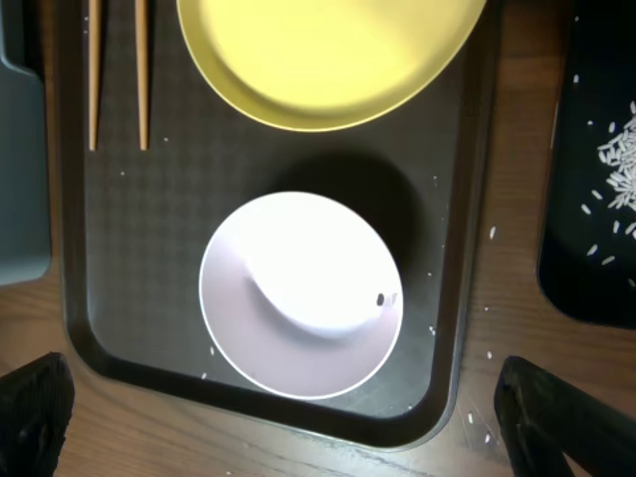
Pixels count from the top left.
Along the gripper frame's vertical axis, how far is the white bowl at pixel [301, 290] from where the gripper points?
down by 8.1 centimeters
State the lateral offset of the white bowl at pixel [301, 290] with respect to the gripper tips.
right by 1.4 centimeters
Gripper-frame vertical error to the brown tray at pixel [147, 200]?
down by 3.8 centimeters
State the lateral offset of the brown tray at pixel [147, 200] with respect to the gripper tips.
left by 10.0 centimeters
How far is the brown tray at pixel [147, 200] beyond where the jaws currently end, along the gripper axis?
23.2 centimeters
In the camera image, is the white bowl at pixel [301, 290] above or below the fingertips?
above
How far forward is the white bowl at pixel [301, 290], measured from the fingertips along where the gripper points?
17.5 centimeters
